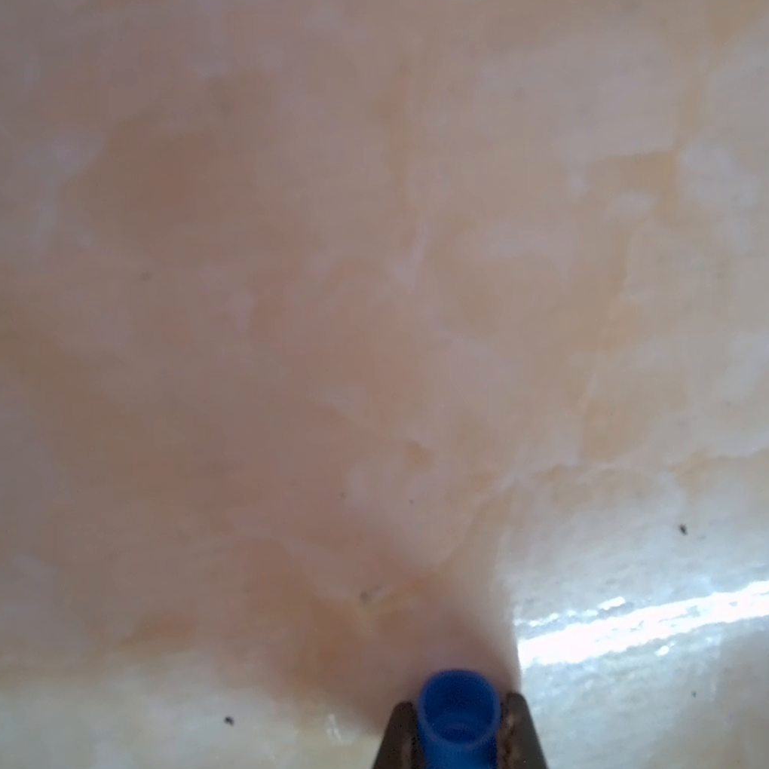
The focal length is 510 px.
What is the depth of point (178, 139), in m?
0.069
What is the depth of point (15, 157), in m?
0.069
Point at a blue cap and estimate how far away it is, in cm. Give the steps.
Position in the image: (458, 707)
Endpoints: (421, 745), (496, 745)
Span in pixels = 496 − 421 = 75 px
Real span ≈ 1.2 cm
Depth = focal length × real span / span in pixels = 510 × 1.2 / 75 = 8.2 cm
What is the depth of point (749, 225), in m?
0.072
